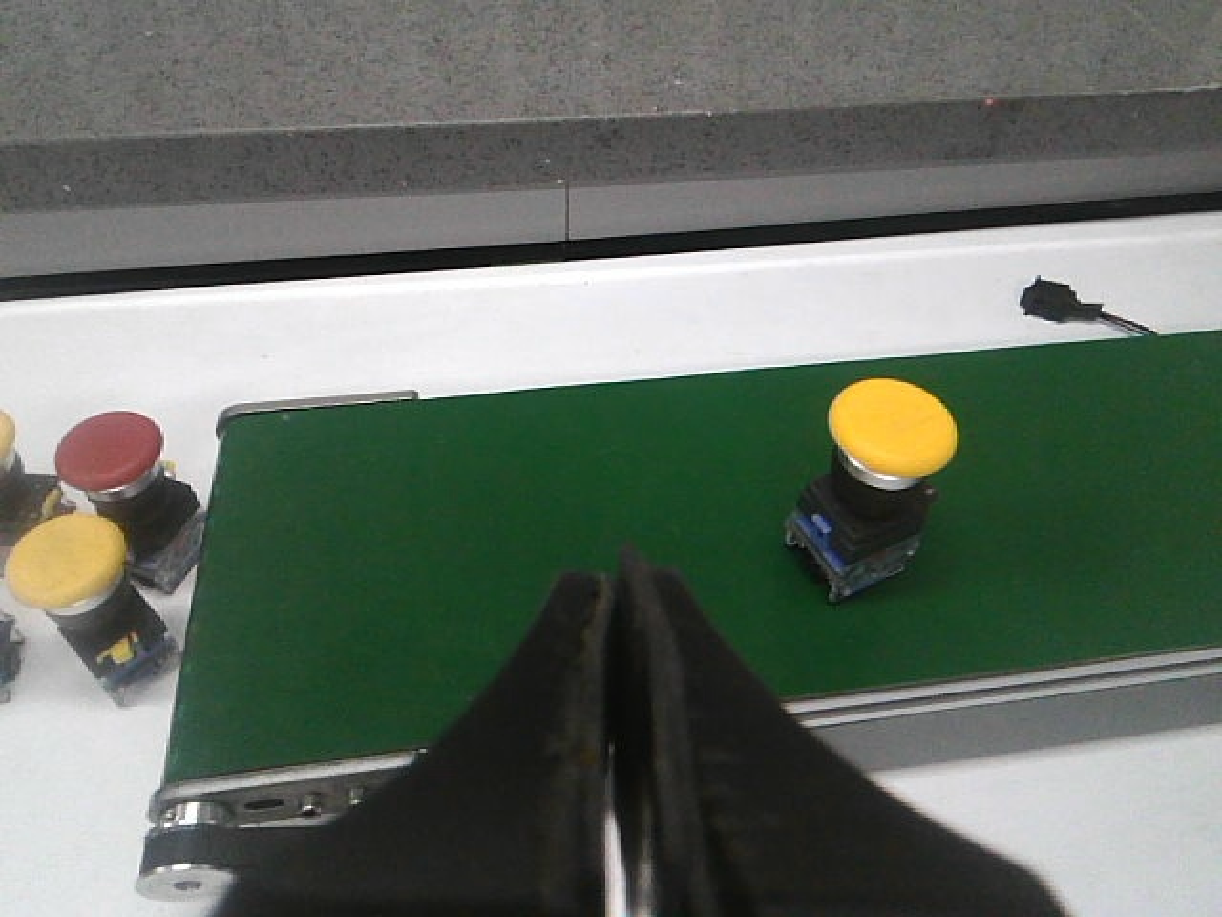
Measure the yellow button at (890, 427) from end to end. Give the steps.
True span ~ 3.7 cm
Opposite edges: (831, 427), (955, 427)
Span in pixels = 955 - 831 = 124 px
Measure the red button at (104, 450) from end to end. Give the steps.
True span ~ 3.7 cm
Opposite edges: (58, 450), (159, 450)
Span in pixels = 159 - 58 = 101 px
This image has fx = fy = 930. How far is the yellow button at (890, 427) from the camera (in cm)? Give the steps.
Depth = focal length * true span / span in pixels = 930 * 3.7 / 124 = 27.8 cm
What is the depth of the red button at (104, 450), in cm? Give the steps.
Depth = focal length * true span / span in pixels = 930 * 3.7 / 101 = 34.1 cm
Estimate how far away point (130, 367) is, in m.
0.488
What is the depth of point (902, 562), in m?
0.327
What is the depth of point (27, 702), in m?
0.364
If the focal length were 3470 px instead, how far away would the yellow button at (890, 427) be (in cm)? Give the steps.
Depth = focal length * true span / span in pixels = 3470 * 3.7 / 124 = 103.5 cm
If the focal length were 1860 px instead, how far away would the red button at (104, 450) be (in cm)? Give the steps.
Depth = focal length * true span / span in pixels = 1860 * 3.7 / 101 = 68.1 cm
